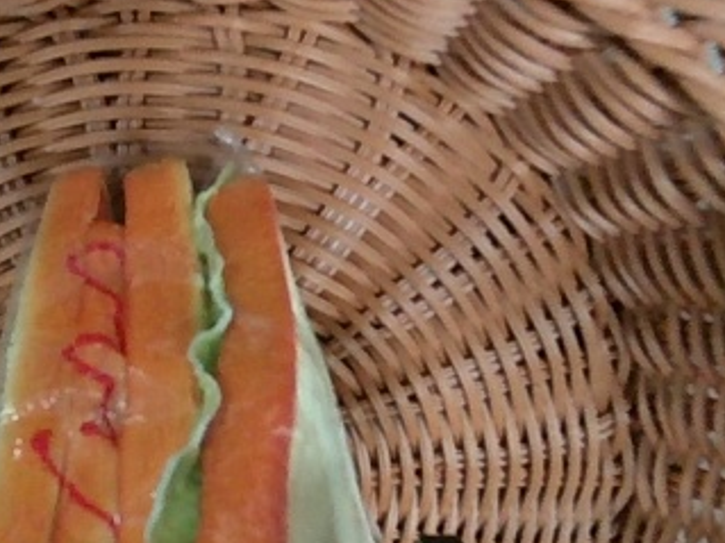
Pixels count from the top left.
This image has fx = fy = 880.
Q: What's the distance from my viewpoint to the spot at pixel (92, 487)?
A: The z-distance from the camera to the spot at pixel (92, 487) is 11.7 centimetres.
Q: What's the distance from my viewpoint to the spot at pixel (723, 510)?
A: The z-distance from the camera to the spot at pixel (723, 510) is 19.9 centimetres.
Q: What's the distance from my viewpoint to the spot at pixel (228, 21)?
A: The z-distance from the camera to the spot at pixel (228, 21) is 17.5 centimetres.
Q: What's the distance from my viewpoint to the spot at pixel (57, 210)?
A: The z-distance from the camera to the spot at pixel (57, 210) is 15.9 centimetres.
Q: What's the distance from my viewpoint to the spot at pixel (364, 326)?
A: The z-distance from the camera to the spot at pixel (364, 326) is 19.8 centimetres.
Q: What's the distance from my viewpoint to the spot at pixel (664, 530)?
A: The z-distance from the camera to the spot at pixel (664, 530) is 21.3 centimetres.
